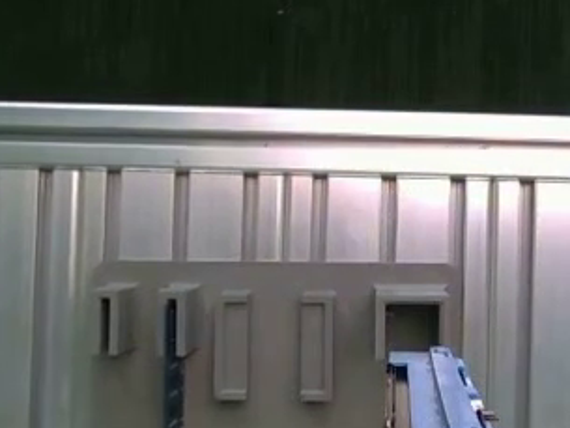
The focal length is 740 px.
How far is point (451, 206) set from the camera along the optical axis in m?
0.415

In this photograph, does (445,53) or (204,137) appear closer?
(204,137)

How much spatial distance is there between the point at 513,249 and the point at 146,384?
217mm

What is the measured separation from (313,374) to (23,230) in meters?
0.186

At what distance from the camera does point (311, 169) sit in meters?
0.422

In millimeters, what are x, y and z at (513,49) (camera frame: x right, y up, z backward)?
(360, 261, -1134)

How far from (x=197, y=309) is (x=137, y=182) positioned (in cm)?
8.3

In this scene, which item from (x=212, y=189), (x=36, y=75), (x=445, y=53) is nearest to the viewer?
(x=212, y=189)

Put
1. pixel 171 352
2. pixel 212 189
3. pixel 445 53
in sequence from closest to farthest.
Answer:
pixel 171 352
pixel 212 189
pixel 445 53

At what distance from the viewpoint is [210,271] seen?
16.42 inches

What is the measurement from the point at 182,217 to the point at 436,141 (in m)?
0.151

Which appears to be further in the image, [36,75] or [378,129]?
[36,75]

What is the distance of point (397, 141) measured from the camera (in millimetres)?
417

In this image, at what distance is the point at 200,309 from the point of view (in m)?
0.413

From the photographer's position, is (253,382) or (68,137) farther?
(68,137)

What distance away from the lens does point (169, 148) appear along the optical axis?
1.420 feet

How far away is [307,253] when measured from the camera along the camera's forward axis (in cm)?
42.1

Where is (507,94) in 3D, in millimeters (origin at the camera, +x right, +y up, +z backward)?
(351, 189, -1133)

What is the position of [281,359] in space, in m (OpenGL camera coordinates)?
(-0.001, -0.079, -0.409)

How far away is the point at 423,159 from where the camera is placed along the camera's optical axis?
41.5 cm

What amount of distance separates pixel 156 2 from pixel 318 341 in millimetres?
952

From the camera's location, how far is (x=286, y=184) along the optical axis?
42.4 centimetres
